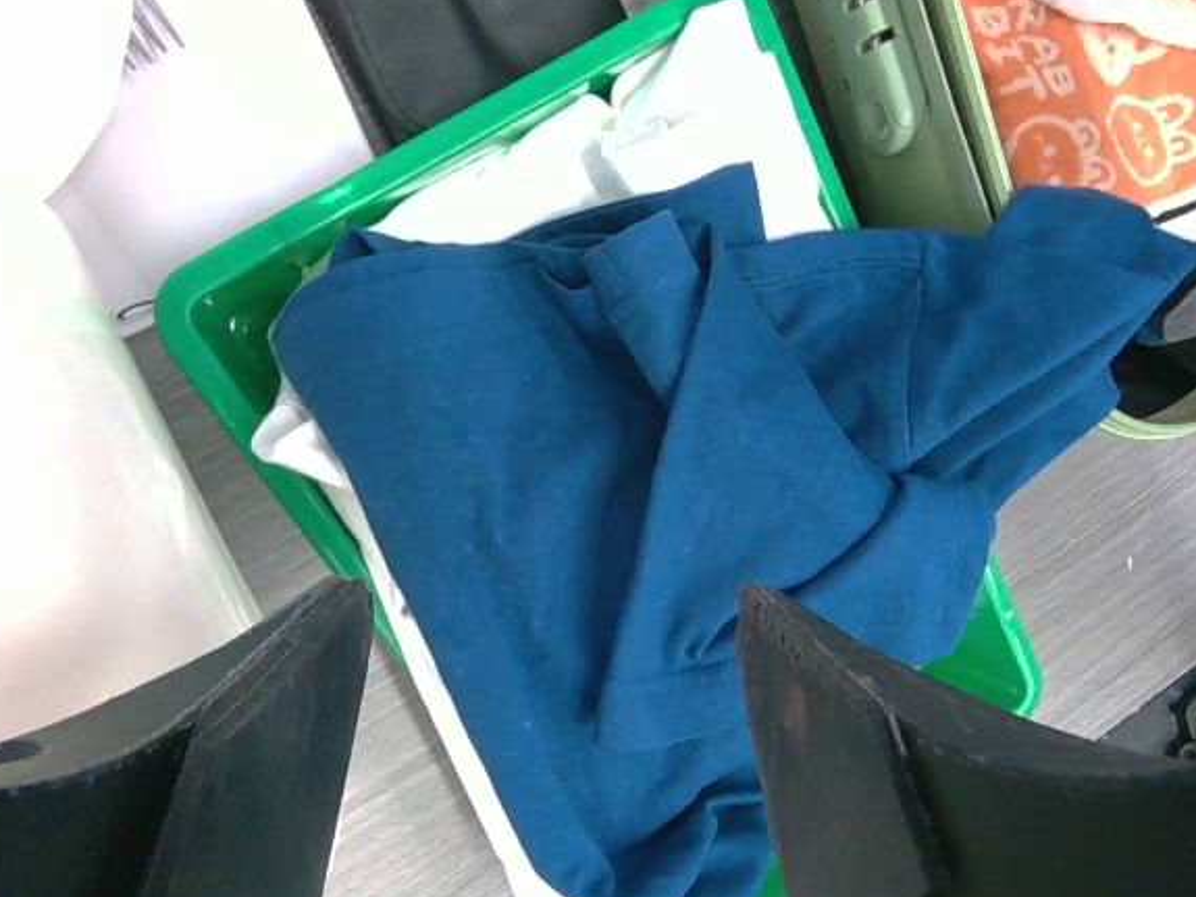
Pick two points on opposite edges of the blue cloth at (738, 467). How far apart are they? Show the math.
True size ≈ 24.2 cm
Edges: (435, 246), (959, 629)
Size in the image = sqrt((959 - 435)^2 + (629 - 246)^2) = 649 px
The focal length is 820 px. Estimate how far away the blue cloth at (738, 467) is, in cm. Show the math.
Depth = focal length * true size / size in the image = 820 * 24.2 / 649 = 30.6 cm
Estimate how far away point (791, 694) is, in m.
0.112
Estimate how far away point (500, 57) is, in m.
0.328
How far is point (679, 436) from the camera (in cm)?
27.5
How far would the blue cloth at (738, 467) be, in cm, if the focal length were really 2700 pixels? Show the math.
Depth = focal length * true size / size in the image = 2700 * 24.2 / 649 = 100.7 cm
